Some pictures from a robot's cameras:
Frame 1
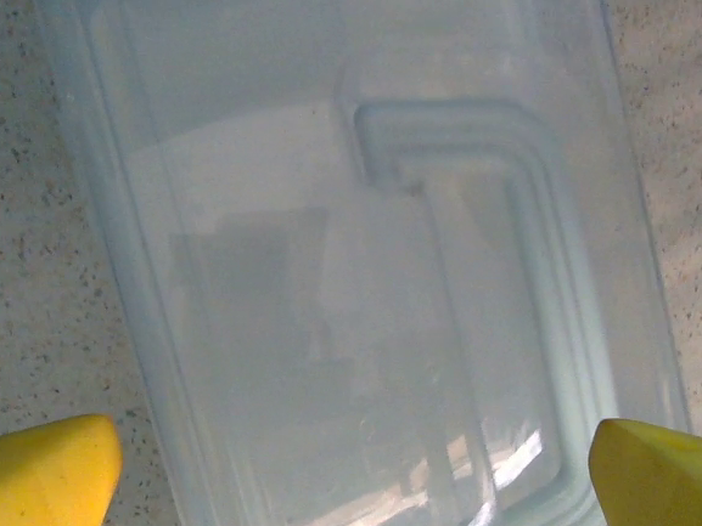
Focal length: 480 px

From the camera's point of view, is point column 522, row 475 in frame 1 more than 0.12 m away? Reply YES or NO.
YES
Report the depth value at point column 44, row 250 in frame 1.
~0.210 m
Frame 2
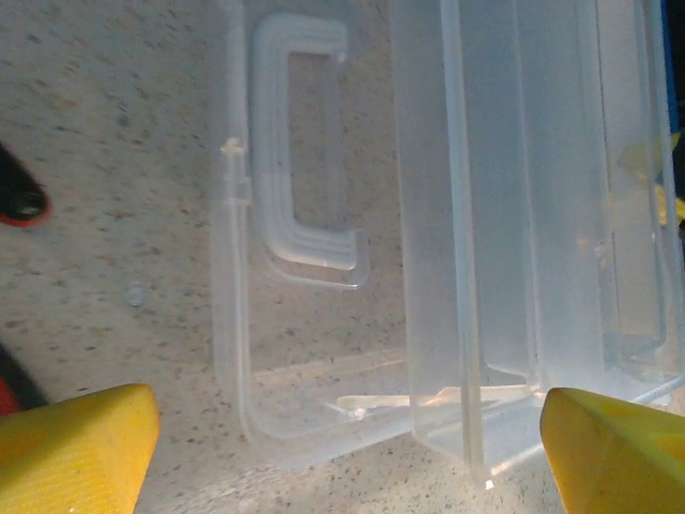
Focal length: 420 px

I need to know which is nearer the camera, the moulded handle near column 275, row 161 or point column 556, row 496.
the moulded handle near column 275, row 161
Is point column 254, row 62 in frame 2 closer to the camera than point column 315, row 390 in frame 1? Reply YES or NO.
YES
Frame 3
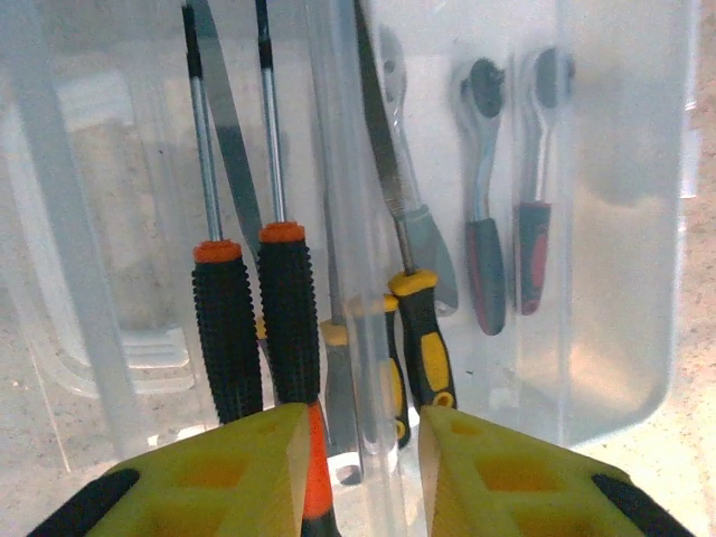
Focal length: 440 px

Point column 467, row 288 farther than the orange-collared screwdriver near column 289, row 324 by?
~0.150 m
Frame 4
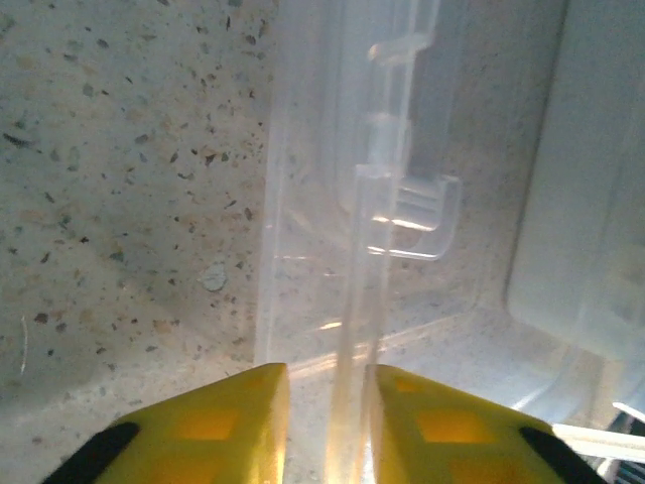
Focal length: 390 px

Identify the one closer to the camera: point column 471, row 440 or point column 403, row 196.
point column 471, row 440
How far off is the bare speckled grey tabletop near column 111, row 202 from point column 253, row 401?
~0.054 m
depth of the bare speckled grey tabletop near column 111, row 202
~0.088 m
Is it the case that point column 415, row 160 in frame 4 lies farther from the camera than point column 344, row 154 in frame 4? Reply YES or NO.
YES
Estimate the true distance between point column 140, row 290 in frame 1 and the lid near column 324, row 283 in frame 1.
~0.086 m
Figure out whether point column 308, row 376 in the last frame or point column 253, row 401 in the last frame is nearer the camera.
point column 253, row 401 in the last frame
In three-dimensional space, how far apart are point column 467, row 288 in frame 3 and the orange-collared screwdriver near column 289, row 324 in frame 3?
~0.170 m
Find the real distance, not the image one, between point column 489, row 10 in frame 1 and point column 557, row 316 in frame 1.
~0.170 m
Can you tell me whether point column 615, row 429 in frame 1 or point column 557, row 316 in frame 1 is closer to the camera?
point column 615, row 429 in frame 1
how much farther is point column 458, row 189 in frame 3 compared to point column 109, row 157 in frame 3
~0.054 m
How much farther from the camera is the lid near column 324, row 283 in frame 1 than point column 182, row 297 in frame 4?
0.132 m
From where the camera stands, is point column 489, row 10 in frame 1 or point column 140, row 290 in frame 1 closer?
point column 140, row 290 in frame 1
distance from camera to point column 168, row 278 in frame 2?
~0.174 m
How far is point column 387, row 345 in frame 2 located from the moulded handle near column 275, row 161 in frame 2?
~0.120 m
